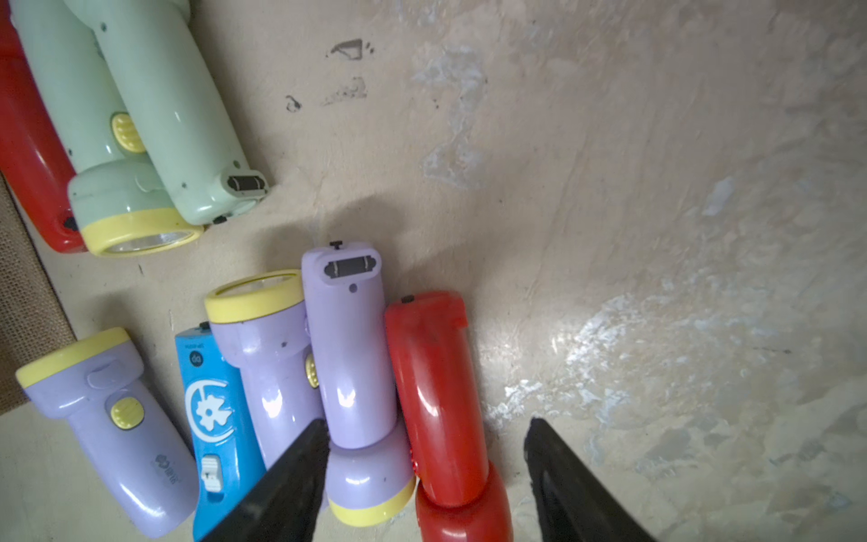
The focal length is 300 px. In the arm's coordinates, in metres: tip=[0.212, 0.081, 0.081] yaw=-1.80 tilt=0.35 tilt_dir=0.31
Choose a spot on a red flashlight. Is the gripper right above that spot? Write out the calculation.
Red flashlight: pixel (435, 390)
Spot straight below the gripper: (445, 385)
Error right in the picture ≈ -0.003 m
Error up in the picture ≈ -0.003 m
Picture right, in the arm's axes = (cos(yaw), sin(yaw)) = (cos(-1.80), sin(-1.80)) = (-0.227, -0.974)
Picture up, in the arm's axes = (-sin(yaw), cos(yaw)) = (0.974, -0.227)
Move = error right × picture right + error up × picture up = -0.003 × (-0.227, -0.974) + (-0.003) × (0.974, -0.227) = (-0.002, 0.004) m
New position = tip + move = (0.212, 0.081) + (-0.002, 0.004) = (0.210, 0.085) m
Length of the move = √((-0.002)² + 0.004²) = 0.004 m
Lined up (within 0.02 m)? 0.004 < 0.02, so yes
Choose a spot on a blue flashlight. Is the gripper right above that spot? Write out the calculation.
Blue flashlight: pixel (211, 413)
Spot straight below the gripper: (445, 385)
Error right in the picture ≈ -0.125 m
Error up in the picture ≈ -0.032 m
Picture right, in the arm's axes = (cos(yaw), sin(yaw)) = (cos(-1.80), sin(-1.80)) = (-0.227, -0.974)
Picture up, in the arm's axes = (-sin(yaw), cos(yaw)) = (0.974, -0.227)
Move = error right × picture right + error up × picture up = -0.125 × (-0.227, -0.974) + (-0.032) × (0.974, -0.227) = (-0.003, 0.129) m
New position = tip + move = (0.212, 0.081) + (-0.003, 0.129) = (0.209, 0.210) m
Length of the move = √((-0.003)² + 0.129²) = 0.129 m
Lined up (within 0.02 m)? 0.129 ≥ 0.02, so no
